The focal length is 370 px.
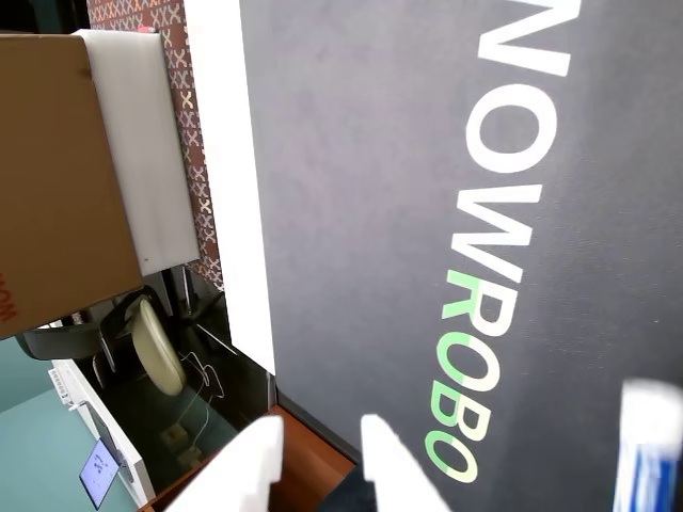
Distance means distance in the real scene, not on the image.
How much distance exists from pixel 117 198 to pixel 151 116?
15.2cm

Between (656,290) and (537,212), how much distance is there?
0.057 meters

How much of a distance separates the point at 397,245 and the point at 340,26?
134 mm

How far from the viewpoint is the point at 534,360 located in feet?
0.658

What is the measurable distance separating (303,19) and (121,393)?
120.48 inches

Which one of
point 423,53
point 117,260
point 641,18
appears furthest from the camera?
point 117,260

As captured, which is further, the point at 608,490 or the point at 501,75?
the point at 608,490

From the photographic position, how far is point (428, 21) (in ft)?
0.598

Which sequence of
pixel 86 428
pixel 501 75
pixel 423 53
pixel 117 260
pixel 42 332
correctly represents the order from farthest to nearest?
pixel 86 428 > pixel 42 332 > pixel 117 260 > pixel 423 53 > pixel 501 75

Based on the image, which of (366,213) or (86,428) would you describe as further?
(86,428)

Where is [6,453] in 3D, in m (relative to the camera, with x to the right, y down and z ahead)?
(-2.105, 1.217, 2.281)

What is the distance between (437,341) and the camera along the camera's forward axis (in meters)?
0.241

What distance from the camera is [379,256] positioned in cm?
25.2

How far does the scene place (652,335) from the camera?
0.160 m

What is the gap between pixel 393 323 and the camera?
263mm

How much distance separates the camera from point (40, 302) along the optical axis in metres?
0.594

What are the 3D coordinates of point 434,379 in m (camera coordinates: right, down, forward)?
(0.065, 0.080, 0.253)

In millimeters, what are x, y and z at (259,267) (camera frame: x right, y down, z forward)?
(-78, 5, 361)

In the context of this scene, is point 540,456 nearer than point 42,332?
Yes

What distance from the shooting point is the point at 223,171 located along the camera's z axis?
1.155 ft

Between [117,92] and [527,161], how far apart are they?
64.5 centimetres

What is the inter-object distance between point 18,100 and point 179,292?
85.66 inches

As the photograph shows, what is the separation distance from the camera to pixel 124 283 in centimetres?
68.9
